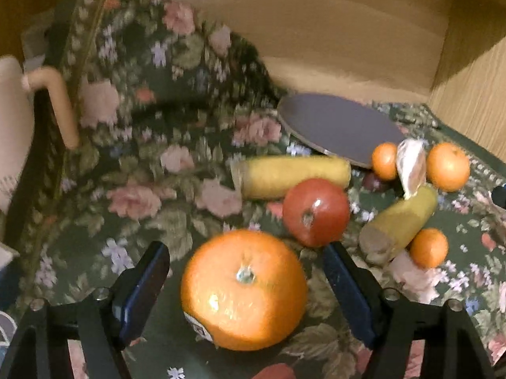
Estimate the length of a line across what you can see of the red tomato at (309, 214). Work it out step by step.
Physical size ≈ 4.7 cm
Edges: (284, 224), (347, 200)
Size in pixels = sqrt((347 - 284)^2 + (224 - 200)^2) = 67 px
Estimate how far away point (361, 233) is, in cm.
16.3
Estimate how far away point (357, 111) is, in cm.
35.5
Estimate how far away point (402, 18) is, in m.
0.338
